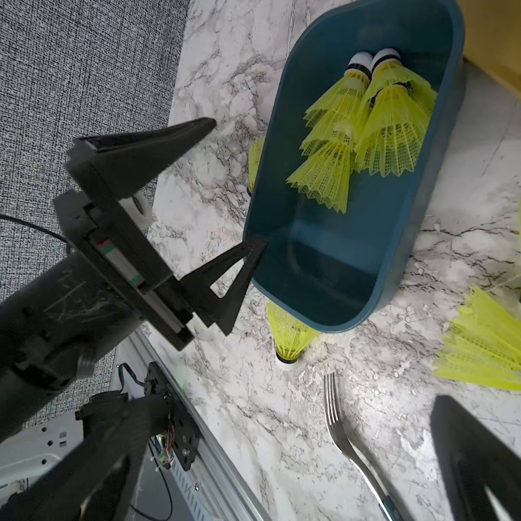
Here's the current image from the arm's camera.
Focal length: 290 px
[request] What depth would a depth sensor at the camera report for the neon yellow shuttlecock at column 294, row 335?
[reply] 29.5 cm
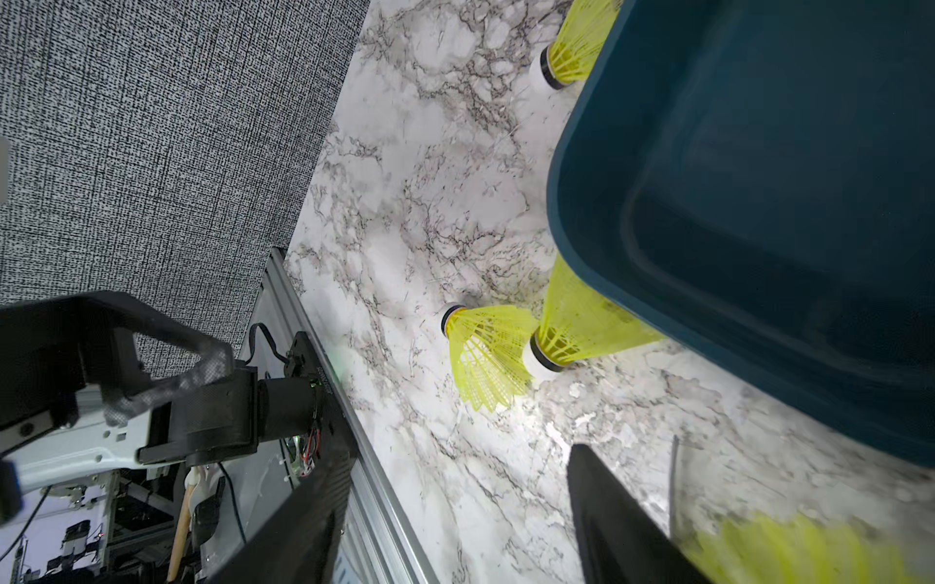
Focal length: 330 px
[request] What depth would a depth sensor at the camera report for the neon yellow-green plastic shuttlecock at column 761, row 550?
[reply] 13.5 cm
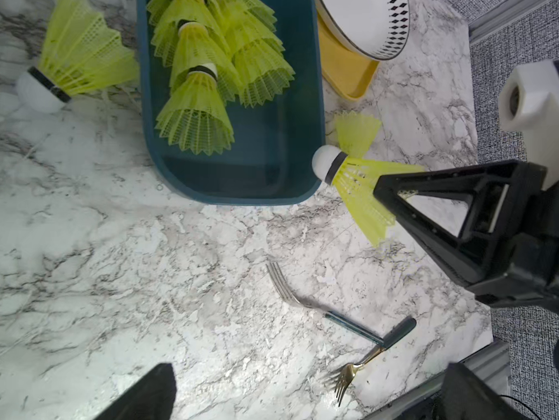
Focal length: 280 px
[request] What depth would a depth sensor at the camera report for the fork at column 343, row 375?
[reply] 35.8 cm
